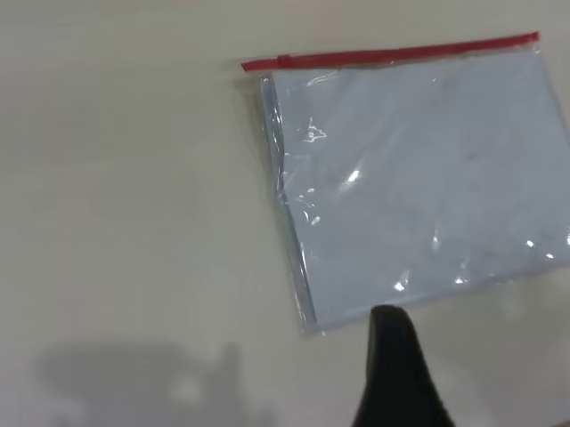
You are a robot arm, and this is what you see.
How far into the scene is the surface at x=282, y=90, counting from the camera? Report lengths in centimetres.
45.2 centimeters.
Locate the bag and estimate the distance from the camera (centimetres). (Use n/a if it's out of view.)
x=418, y=177, 46.4 centimeters
